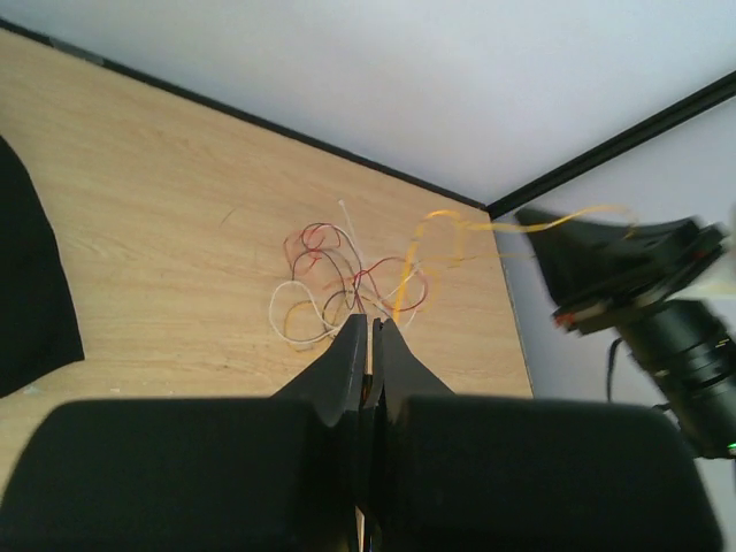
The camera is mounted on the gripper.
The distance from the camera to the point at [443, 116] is 775 millimetres.
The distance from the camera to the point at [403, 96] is 715 millimetres.
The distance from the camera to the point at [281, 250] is 627 millimetres.
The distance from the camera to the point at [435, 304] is 803 millimetres.
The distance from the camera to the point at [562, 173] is 971 millimetres.
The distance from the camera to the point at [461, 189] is 1017 millimetres.
